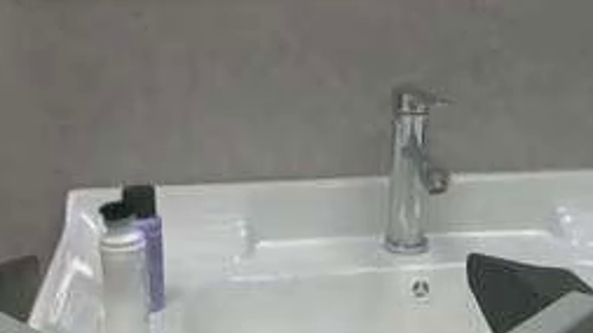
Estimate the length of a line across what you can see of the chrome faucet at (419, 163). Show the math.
Physical size ≈ 18.6 cm
Edge pixels: (414, 251), (424, 92)
Apparent size = sqrt((424 - 414)^2 + (251 - 92)^2) = 159 px
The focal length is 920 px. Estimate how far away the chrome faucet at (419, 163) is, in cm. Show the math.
Depth = focal length * physical size / apparent size = 920 * 18.6 / 159 = 107.6 cm
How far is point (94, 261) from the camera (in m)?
1.028
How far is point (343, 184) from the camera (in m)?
1.082
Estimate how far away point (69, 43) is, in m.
1.069
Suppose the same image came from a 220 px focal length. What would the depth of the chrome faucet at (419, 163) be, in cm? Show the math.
Depth = focal length * physical size / apparent size = 220 * 18.6 / 159 = 25.7 cm
